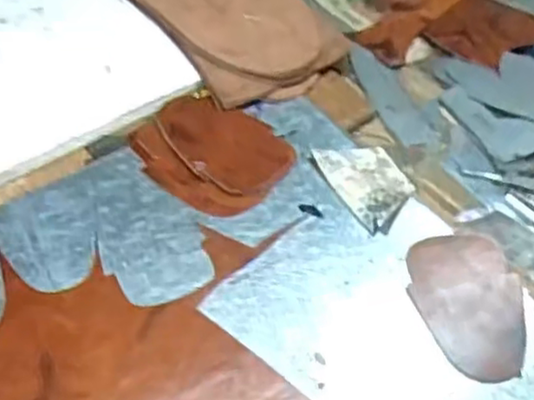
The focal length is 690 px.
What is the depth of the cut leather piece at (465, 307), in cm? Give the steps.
Endpoints: (471, 233), (472, 379)
Actual size ≈ 13.4 cm
Size in the image = √((472 - 471)² + (379 - 233)²) = 146 px
Depth = focal length · actual size / size in the image = 690 · 13.4 / 146 = 63.3 cm
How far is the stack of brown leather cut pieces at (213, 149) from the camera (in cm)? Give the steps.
Endpoints: (155, 113), (265, 196)
Actual size ≈ 14.8 cm
Size in the image = √((265 - 155)² + (196 - 113)²) = 138 px
Depth = focal length · actual size / size in the image = 690 · 14.8 / 138 = 74.0 cm
